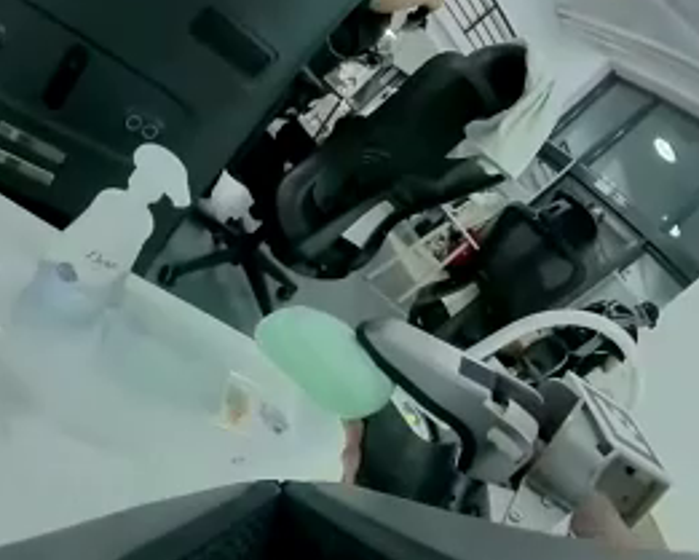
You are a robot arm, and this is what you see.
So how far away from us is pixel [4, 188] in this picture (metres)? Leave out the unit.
0.426
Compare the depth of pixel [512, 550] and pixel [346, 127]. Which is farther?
pixel [346, 127]
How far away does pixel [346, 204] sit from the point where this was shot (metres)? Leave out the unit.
1.064
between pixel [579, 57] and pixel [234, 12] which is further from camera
pixel [579, 57]
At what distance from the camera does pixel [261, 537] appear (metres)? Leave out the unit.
0.091
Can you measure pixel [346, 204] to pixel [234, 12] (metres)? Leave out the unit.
0.668
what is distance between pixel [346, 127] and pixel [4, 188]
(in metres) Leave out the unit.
0.779
